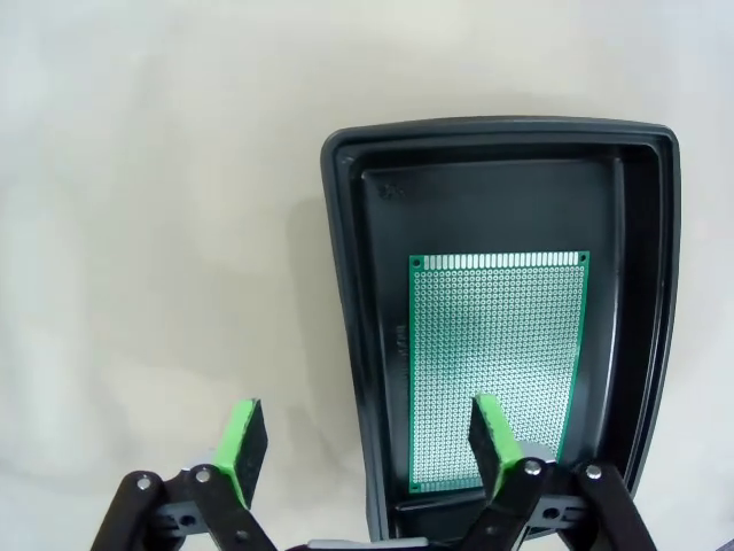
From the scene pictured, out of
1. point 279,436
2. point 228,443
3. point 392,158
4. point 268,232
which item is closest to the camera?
point 228,443

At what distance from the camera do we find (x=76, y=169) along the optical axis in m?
0.150

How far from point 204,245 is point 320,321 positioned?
0.058 m

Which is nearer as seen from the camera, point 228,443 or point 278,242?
point 228,443

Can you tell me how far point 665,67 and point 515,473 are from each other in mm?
191

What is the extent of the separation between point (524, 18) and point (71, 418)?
30.0 cm

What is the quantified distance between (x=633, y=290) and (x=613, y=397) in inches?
2.26

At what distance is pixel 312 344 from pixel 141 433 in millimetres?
108

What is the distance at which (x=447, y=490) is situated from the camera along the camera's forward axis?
0.191 m

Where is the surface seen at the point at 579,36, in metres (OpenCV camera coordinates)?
(0.092, -0.106, 0.140)

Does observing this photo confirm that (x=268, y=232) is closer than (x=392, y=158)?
No

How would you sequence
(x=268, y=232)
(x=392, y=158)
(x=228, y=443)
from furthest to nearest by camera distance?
(x=268, y=232) > (x=392, y=158) > (x=228, y=443)

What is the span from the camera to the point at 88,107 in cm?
14.3

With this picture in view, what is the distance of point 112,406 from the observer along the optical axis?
180 millimetres

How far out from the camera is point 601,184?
0.508 ft

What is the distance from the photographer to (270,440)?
0.184 meters

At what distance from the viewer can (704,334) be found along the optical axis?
17.7 centimetres

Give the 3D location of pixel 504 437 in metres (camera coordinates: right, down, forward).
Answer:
(0.041, 0.047, 0.114)

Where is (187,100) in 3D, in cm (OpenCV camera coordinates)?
(-7.2, -7.3, 14.6)

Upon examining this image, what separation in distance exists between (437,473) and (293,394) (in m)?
0.082

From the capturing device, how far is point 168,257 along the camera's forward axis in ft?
0.530

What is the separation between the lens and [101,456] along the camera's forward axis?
0.188 m

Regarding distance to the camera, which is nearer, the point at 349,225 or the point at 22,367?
the point at 349,225
